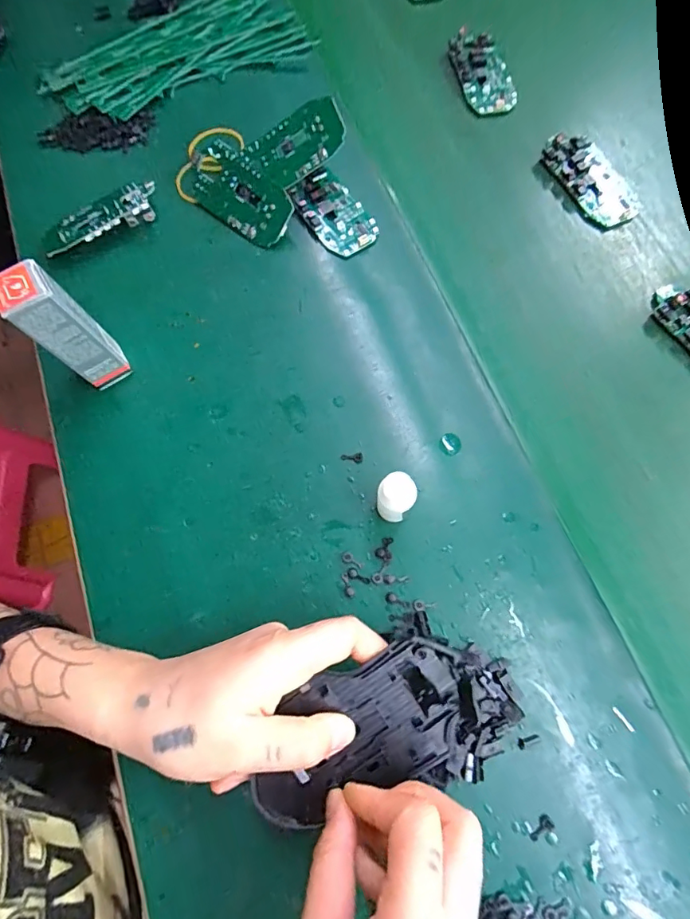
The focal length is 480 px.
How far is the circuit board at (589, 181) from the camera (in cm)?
38.9
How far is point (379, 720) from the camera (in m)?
0.24
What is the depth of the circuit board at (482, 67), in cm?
42.5
